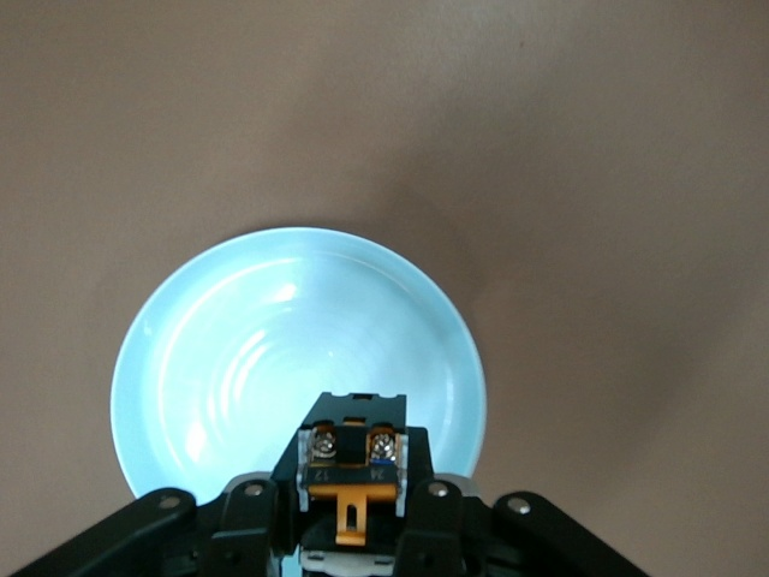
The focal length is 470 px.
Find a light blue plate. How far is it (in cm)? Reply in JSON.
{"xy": [279, 317], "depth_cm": 23.9}
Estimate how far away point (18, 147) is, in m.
0.226
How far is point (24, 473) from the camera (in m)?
0.243
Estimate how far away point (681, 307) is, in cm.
26.4
